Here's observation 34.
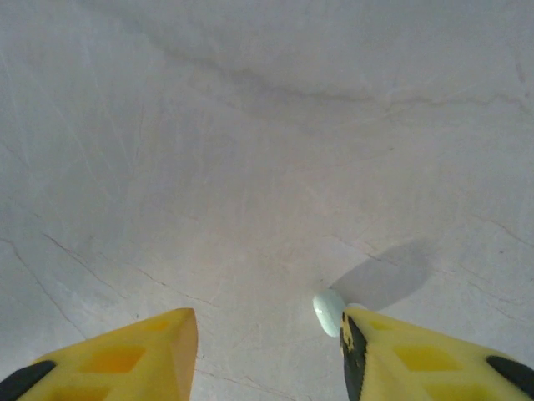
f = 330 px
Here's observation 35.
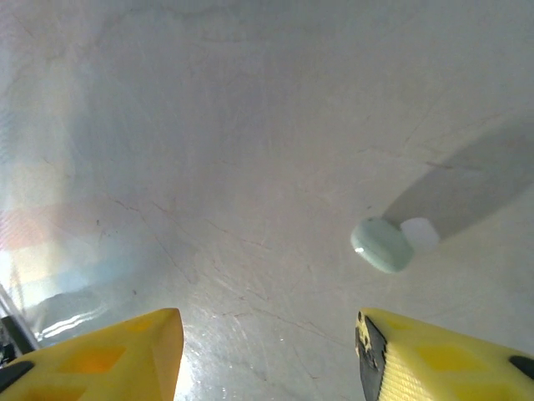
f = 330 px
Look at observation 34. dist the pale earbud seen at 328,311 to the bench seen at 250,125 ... 9.5 cm
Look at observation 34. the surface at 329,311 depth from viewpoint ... 15.4 cm
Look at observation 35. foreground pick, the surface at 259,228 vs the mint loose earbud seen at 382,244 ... the mint loose earbud seen at 382,244
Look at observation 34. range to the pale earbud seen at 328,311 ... 15.4 cm
